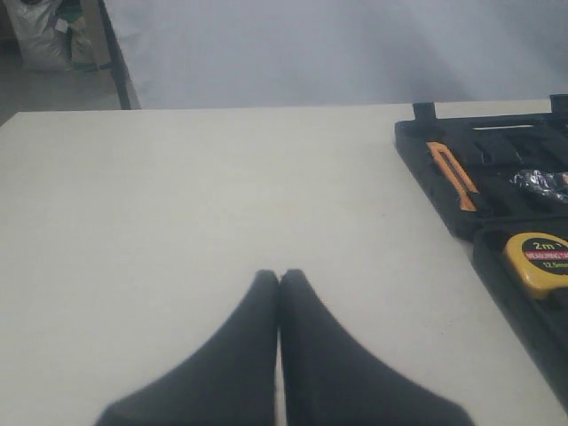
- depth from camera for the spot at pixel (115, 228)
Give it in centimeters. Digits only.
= 42.8
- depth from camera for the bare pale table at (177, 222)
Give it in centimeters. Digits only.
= 42.9
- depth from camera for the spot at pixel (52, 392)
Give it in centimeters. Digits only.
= 30.8
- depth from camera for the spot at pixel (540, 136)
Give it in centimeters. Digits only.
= 46.1
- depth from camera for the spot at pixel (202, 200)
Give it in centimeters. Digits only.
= 45.3
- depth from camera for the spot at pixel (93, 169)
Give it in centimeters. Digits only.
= 51.2
